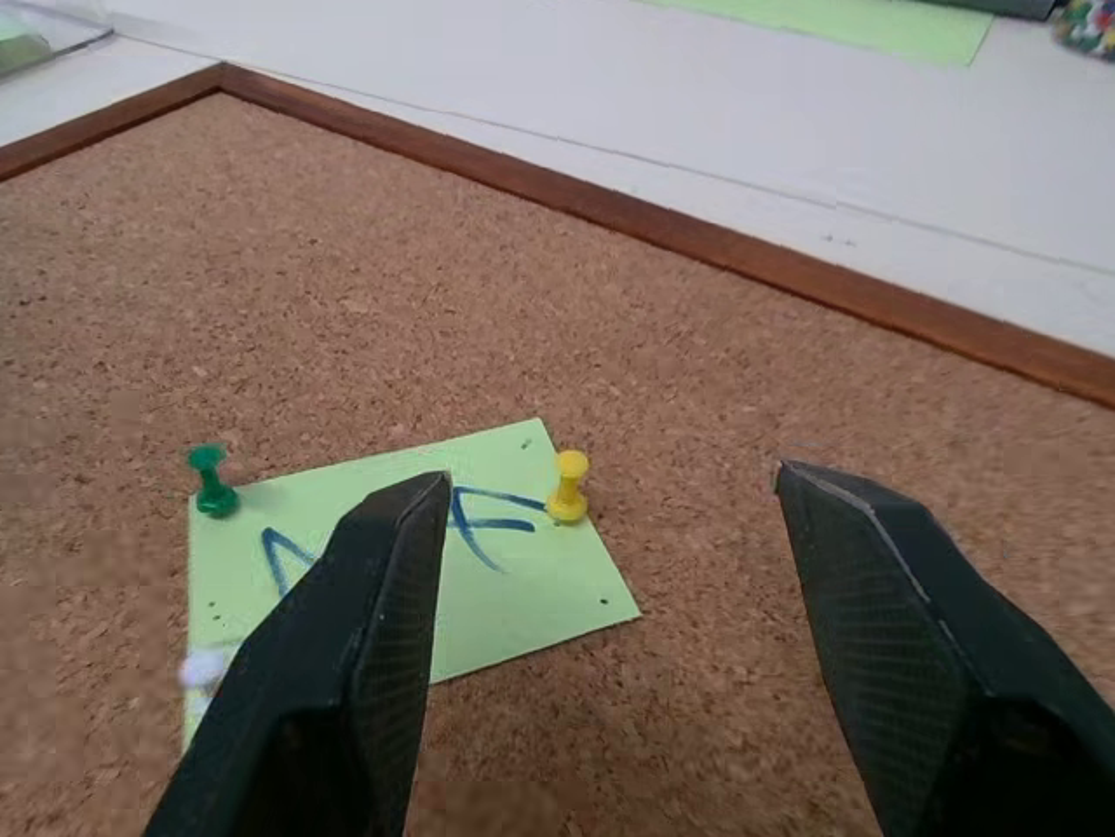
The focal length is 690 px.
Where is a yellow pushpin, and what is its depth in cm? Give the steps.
Location: (570, 487)
Edges: (567, 524), (570, 450)
Span in pixels = √((570 - 567)² + (524 - 450)²) = 74 px
True span ≈ 1.5 cm
Distance from the camera = focal length × true span / span in pixels = 690 × 1.5 / 74 = 14.0 cm
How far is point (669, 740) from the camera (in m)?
0.11
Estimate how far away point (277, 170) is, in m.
0.23
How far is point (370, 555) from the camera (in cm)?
7.6
